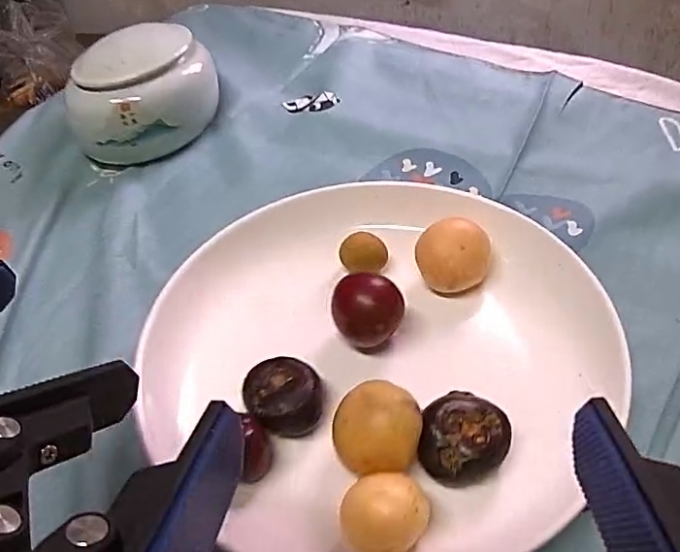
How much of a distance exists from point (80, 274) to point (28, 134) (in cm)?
21.2

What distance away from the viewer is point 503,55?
549 mm

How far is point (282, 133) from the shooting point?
18.85 inches

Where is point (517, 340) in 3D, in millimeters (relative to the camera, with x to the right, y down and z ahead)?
(99, 36, 323)

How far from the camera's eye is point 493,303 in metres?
0.343

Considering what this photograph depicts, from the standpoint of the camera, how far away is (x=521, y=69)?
20.69 inches

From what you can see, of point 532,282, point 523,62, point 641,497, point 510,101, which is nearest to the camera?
point 641,497

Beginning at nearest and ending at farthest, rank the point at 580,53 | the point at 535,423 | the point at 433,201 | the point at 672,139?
the point at 535,423 < the point at 433,201 < the point at 672,139 < the point at 580,53

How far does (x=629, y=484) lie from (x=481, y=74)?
0.504 m

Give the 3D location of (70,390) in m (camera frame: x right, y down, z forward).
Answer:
(-0.067, 0.028, 0.134)

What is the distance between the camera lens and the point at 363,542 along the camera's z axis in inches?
9.17

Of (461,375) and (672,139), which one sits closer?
(461,375)

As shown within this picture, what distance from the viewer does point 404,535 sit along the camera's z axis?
0.756ft

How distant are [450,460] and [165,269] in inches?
9.00

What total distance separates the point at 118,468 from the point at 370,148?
11.66 inches

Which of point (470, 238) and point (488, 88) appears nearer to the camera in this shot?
point (470, 238)

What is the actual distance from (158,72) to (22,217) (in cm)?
15.8

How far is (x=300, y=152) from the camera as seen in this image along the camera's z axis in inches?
18.14

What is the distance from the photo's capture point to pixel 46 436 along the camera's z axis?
11.9cm

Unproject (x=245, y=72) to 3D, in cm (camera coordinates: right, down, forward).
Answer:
(-9.5, -19.7, 55.6)

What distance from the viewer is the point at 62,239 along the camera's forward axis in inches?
16.37

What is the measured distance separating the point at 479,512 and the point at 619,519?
7.61 inches

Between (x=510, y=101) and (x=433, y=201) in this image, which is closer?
(x=433, y=201)
